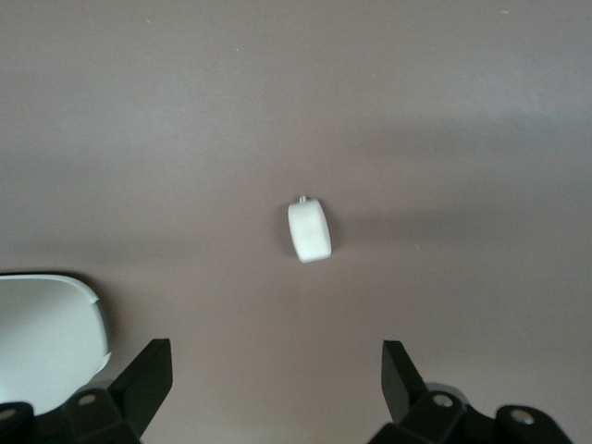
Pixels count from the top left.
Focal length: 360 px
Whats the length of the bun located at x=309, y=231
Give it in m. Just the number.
0.070
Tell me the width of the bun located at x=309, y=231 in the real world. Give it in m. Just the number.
0.040
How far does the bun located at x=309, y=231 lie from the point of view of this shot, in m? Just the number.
0.360
